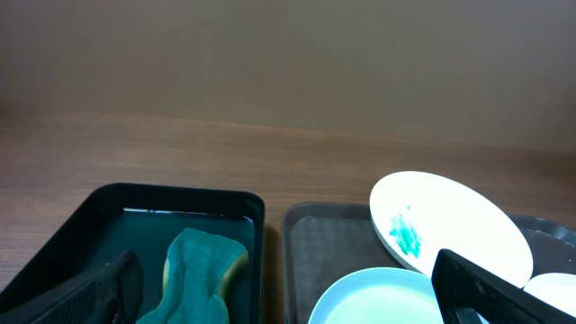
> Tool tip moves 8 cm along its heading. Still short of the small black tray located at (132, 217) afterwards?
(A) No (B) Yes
B
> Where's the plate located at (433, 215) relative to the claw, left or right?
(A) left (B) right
B
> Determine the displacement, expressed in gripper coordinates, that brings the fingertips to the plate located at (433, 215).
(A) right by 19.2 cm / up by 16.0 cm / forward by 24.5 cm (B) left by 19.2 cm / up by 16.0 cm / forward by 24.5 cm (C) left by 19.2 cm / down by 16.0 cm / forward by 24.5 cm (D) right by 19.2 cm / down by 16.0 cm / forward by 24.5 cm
D
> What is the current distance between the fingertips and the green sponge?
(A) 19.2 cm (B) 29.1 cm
A
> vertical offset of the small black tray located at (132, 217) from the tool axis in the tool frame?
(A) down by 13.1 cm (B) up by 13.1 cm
A
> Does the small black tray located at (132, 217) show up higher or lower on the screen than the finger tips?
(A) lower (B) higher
B
